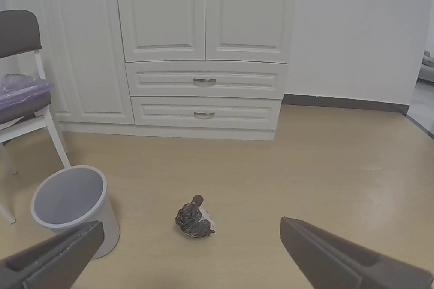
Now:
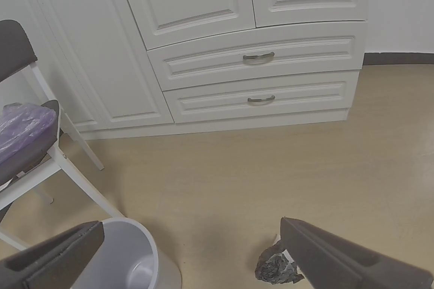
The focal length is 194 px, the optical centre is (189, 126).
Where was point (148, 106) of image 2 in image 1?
[117, 106]
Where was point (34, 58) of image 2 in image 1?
[39, 46]
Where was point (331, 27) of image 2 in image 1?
[259, 66]
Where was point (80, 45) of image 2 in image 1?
[75, 47]
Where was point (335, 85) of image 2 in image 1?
[262, 110]
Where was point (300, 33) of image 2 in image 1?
[236, 68]
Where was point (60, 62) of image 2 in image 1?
[54, 57]
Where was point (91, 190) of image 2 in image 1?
[62, 151]
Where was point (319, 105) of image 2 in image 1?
[249, 124]
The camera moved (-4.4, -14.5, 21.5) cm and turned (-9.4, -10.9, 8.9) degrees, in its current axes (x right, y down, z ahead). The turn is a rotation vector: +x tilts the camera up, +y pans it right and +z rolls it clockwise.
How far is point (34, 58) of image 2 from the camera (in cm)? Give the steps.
In image 1: (39, 46)
Lens distortion: too large to triangulate
Estimated depth ≈ 56.8 cm
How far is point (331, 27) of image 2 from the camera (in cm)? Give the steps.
In image 1: (259, 66)
Lens distortion: too large to triangulate
Estimated depth ≈ 50.8 cm
